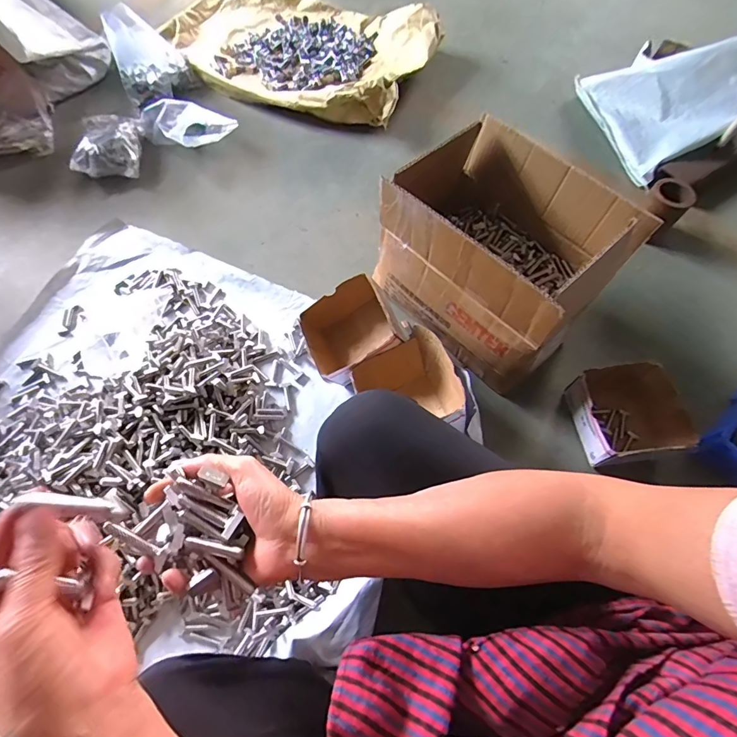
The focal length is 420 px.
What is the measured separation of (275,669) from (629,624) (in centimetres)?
27.0

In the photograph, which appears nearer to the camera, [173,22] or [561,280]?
[561,280]

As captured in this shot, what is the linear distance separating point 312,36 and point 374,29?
17.9 cm

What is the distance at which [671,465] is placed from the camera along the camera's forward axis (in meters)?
0.710

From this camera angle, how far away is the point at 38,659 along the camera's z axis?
19.7 cm

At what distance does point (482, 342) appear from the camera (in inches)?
27.84

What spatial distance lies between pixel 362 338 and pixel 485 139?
1.288 ft

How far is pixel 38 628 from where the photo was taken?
0.203 metres

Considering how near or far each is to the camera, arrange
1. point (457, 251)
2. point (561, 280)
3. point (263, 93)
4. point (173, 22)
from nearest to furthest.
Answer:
1. point (457, 251)
2. point (561, 280)
3. point (263, 93)
4. point (173, 22)

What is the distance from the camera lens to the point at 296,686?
0.298 metres

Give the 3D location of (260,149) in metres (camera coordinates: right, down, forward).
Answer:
(-0.268, -0.542, 1.047)

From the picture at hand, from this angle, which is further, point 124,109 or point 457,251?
point 124,109

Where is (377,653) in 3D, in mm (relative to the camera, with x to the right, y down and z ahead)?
(6, 197, 290)

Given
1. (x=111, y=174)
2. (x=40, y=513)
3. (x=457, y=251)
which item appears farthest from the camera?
(x=111, y=174)

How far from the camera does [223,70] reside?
117.2cm

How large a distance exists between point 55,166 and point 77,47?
319mm

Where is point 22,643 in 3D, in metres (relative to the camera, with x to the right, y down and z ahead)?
(-0.165, 0.131, 0.197)

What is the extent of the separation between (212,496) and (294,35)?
1387mm

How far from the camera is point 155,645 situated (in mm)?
582

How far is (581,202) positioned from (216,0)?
4.376ft

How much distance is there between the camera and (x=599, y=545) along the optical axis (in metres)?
0.289

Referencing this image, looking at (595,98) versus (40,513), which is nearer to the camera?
(40,513)

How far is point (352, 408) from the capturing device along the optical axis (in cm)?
38.5
